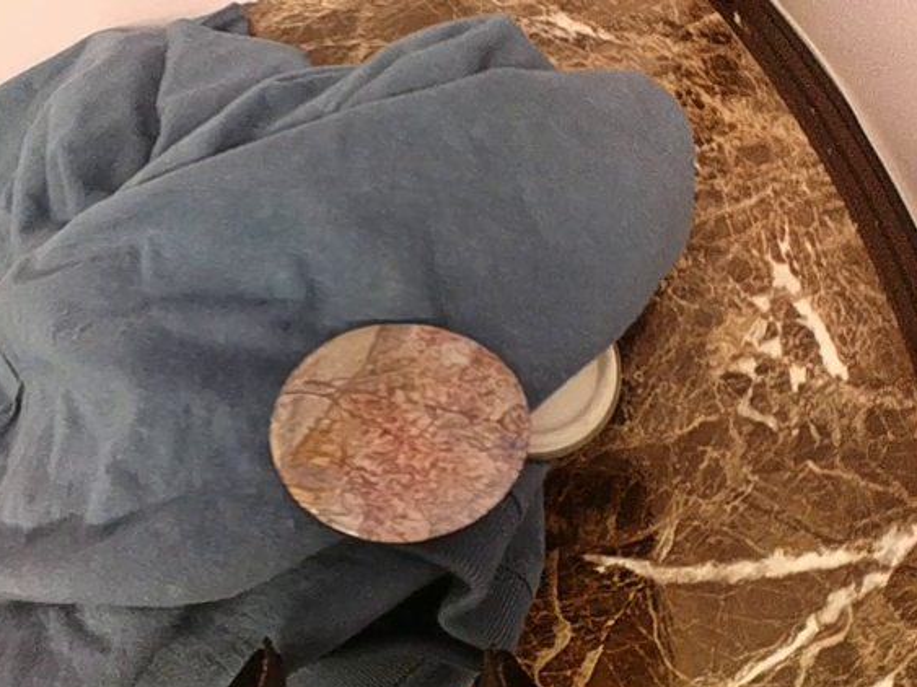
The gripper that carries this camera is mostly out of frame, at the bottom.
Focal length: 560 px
**To center the garment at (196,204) on the gripper's axis, what sideways and vertical motion is required in centimeters? A rough figure will do.**
4 to the left and 8 up

**how far forward along the approach axis is the garment relative to the finger tips
Give it in centimeters. A rough figure will do. Just the number.**
6

